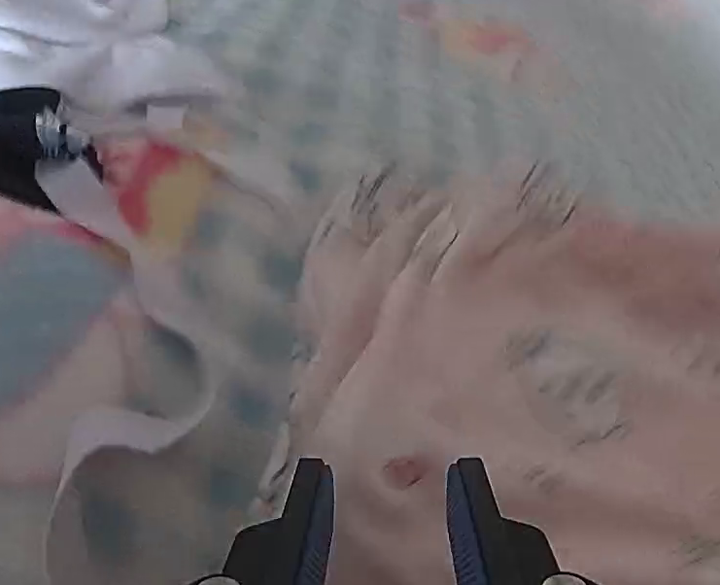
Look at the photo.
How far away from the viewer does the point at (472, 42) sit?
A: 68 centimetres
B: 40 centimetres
B: 40 centimetres
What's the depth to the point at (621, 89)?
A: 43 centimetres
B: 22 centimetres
A: 43 centimetres
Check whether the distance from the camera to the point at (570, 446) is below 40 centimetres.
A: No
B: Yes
B: Yes
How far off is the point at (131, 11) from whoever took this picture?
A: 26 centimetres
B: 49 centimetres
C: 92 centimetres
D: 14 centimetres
A: 26 centimetres
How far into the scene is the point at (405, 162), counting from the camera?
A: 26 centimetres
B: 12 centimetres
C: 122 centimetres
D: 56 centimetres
A: 26 centimetres
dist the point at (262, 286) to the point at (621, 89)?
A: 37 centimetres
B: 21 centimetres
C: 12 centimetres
A: 37 centimetres
